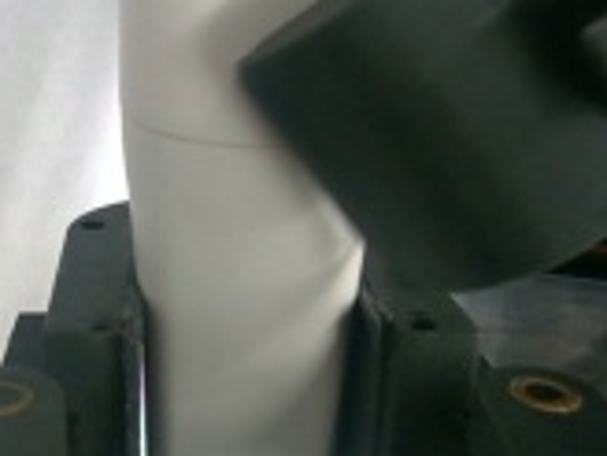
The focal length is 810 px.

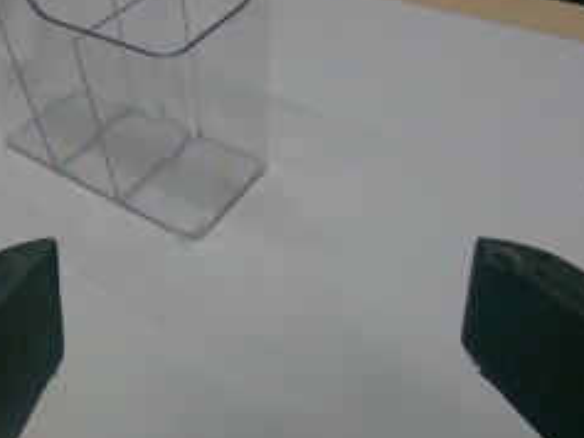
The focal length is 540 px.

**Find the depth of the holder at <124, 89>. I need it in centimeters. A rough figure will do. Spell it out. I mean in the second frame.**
eighteen centimetres

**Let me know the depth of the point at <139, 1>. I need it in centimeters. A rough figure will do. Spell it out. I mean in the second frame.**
nineteen centimetres

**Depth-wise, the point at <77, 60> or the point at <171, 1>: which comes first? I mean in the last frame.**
the point at <77, 60>

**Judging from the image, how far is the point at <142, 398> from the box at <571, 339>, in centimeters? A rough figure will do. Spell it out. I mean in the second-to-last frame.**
sixteen centimetres

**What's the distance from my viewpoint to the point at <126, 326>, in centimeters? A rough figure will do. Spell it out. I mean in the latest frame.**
nineteen centimetres

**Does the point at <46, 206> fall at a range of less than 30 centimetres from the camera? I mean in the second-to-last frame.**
yes

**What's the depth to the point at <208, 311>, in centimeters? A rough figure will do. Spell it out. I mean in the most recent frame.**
twenty centimetres

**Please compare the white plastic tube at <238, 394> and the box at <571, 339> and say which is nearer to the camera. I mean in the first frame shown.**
the white plastic tube

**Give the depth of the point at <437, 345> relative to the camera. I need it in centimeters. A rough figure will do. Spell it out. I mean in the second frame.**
twenty centimetres

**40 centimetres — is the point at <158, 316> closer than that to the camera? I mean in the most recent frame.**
yes

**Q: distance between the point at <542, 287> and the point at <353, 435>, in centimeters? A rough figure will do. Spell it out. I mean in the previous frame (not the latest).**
fifteen centimetres

